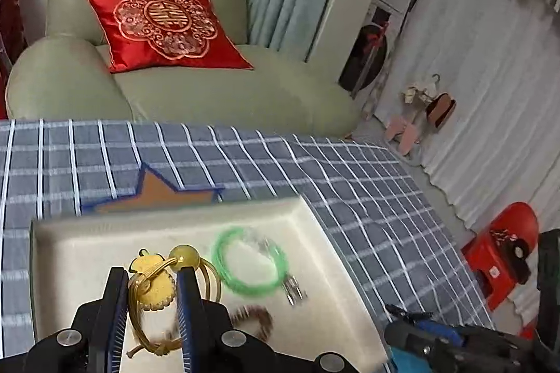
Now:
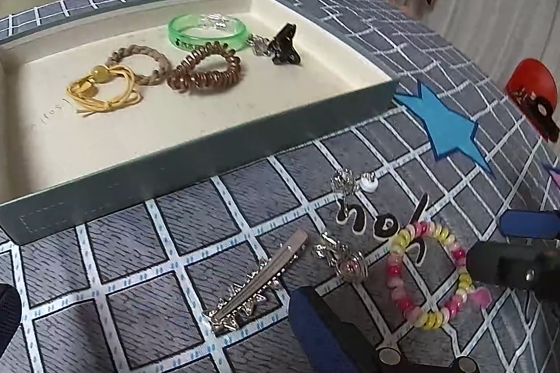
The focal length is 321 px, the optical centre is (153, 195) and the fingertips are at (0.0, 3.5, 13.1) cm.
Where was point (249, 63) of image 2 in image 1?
[278, 311]
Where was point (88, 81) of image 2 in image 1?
[137, 304]
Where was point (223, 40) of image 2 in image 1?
[262, 275]
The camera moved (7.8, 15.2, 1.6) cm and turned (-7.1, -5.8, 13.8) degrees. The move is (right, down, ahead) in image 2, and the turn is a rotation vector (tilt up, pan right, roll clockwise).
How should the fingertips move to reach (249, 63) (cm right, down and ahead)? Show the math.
In image 1: (278, 311)
Lens distortion: too large to triangulate
Estimated depth ≈ 24.4 cm
Right of the camera ≈ 8.0 cm
Down from the camera ≈ -11.0 cm
Offset = (right, down, depth) − fingertips = (8.0, -11.0, 24.4) − (0.0, 3.5, 13.1) = (8.0, -14.5, 11.3) cm
If I closed now, would that point be between the fingertips? no
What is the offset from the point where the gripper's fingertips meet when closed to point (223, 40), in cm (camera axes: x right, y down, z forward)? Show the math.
In image 1: (262, 275)
Lens distortion: too large to triangulate
Estimated depth ≈ 24.1 cm
Right of the camera ≈ 5.8 cm
Down from the camera ≈ -12.8 cm
Offset = (right, down, depth) − fingertips = (5.8, -12.8, 24.1) − (0.0, 3.5, 13.1) = (5.8, -16.3, 11.0) cm
If I closed now, would that point be between the fingertips? no
